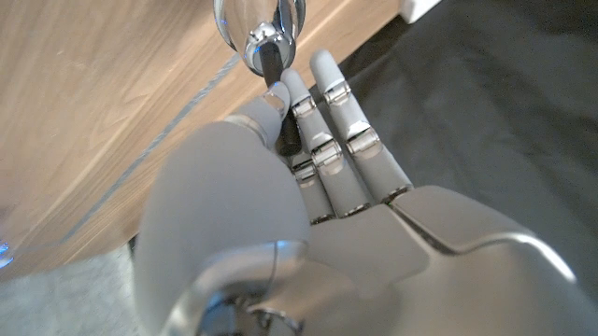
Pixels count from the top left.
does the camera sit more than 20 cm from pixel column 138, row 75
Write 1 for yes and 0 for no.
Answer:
1
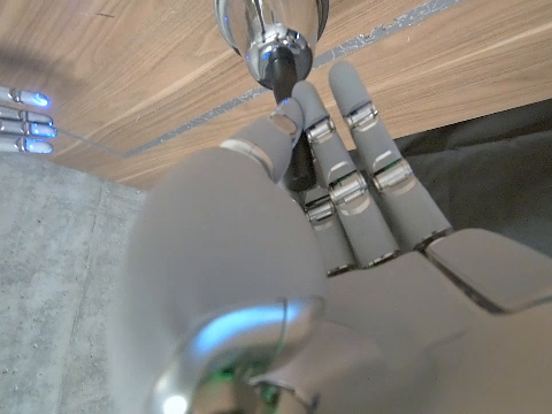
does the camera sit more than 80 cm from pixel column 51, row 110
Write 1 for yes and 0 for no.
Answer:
0
